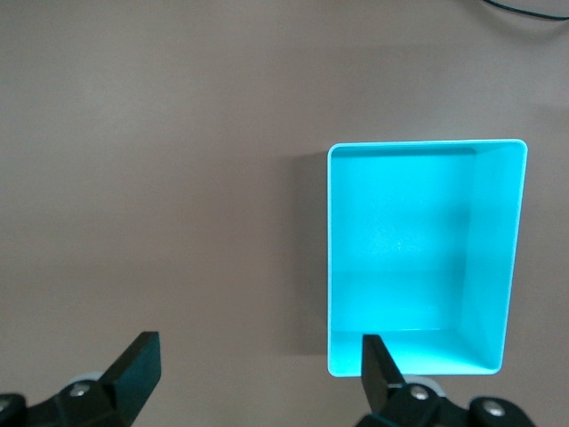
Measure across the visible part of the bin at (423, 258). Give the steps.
Actual span: about 25.3 cm
Edges: (328, 258), (515, 258)
Apparent span = 515 - 328 = 187 px
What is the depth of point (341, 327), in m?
0.57
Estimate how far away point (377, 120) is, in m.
0.50
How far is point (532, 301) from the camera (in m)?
0.55
